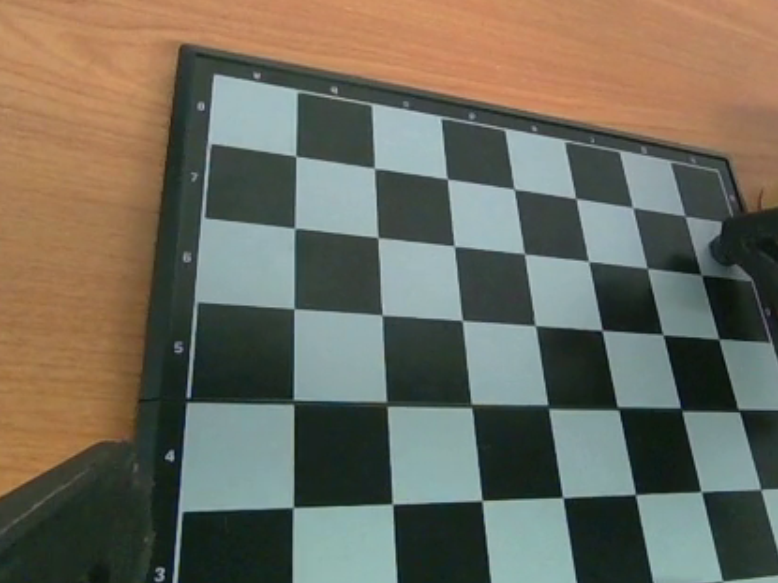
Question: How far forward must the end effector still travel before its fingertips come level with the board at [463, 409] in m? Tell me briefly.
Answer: Around 0.135 m to go.

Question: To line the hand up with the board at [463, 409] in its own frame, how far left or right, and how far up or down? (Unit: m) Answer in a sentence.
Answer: It's 0.002 m to the left and 0.096 m down.

